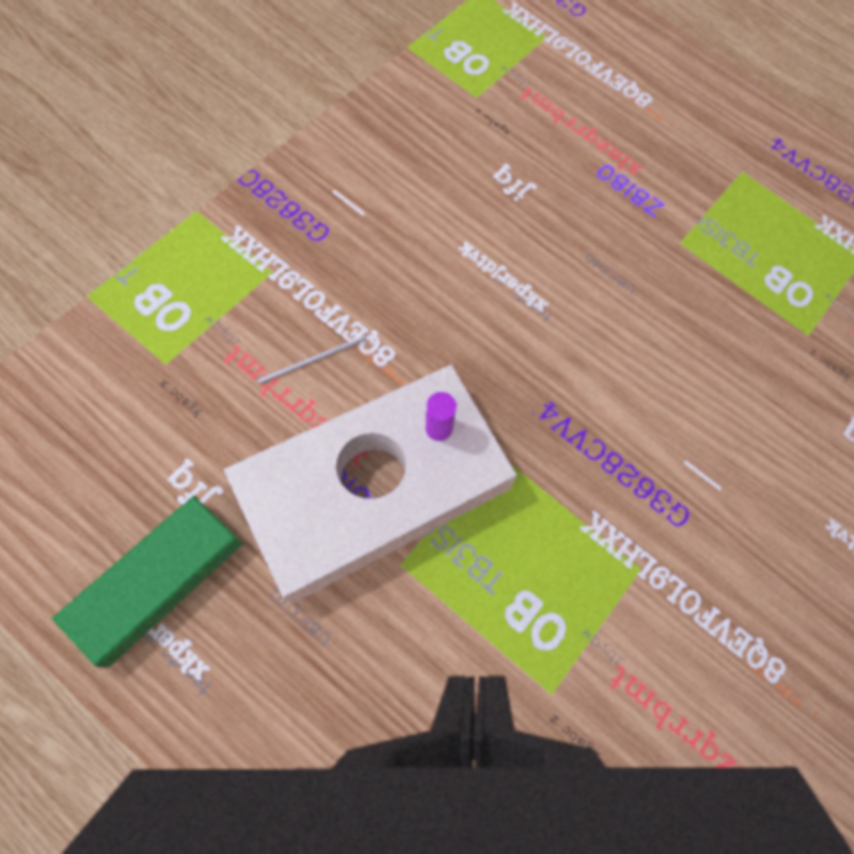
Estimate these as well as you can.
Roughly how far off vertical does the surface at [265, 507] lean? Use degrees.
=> around 90 deg
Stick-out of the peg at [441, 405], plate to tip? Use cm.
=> around 3.3 cm
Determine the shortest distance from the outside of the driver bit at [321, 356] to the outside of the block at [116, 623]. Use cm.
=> around 7.6 cm
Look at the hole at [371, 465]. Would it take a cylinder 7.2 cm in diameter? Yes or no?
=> no
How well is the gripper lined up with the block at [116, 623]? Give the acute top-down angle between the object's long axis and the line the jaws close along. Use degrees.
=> around 48 deg
